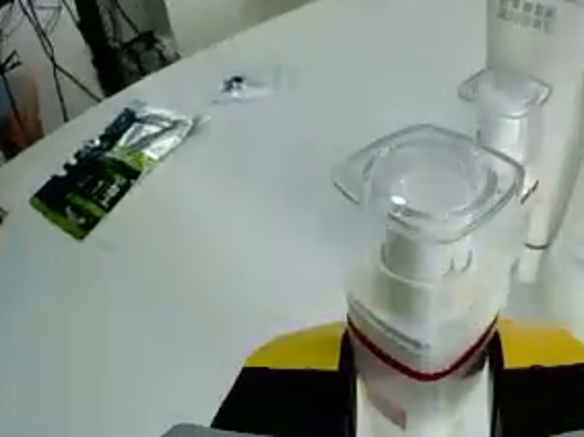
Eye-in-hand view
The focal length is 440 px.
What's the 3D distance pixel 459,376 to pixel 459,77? About 0.329 m
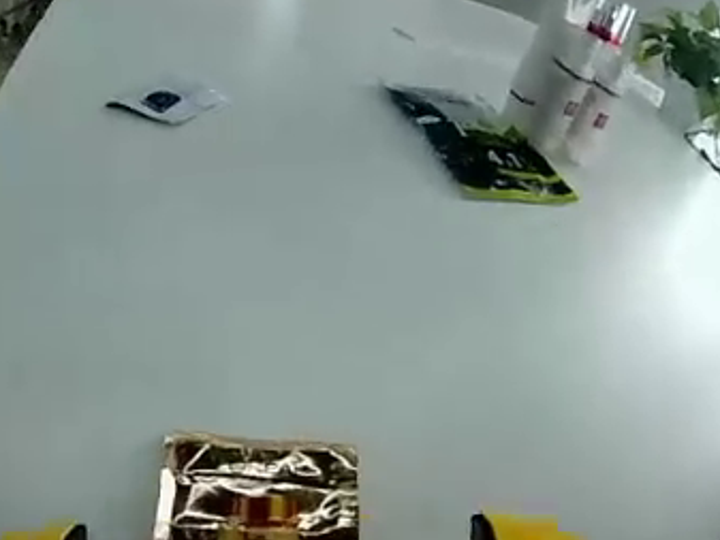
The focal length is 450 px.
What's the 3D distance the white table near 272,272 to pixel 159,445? About 0.086 m
